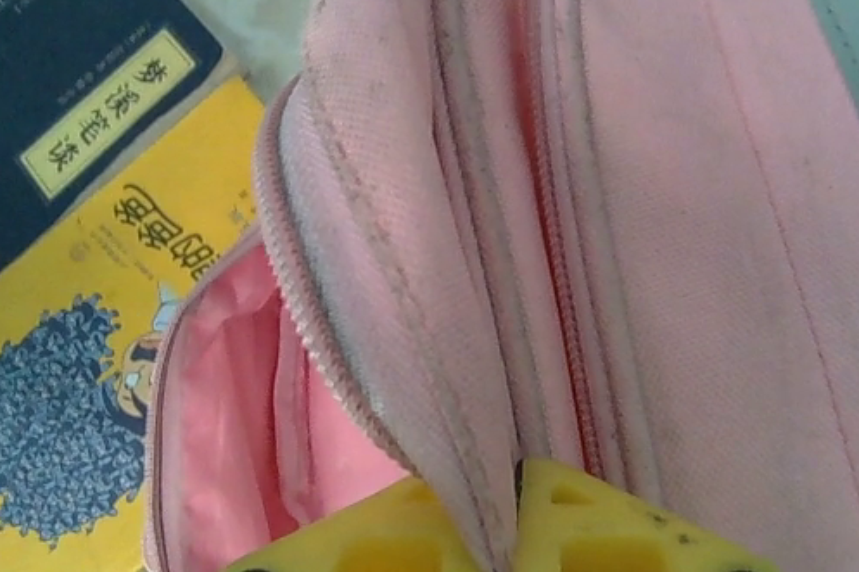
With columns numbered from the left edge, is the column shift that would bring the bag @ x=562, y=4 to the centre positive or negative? negative
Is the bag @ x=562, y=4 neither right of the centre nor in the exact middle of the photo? no
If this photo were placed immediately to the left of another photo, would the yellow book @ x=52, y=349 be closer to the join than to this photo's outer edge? no
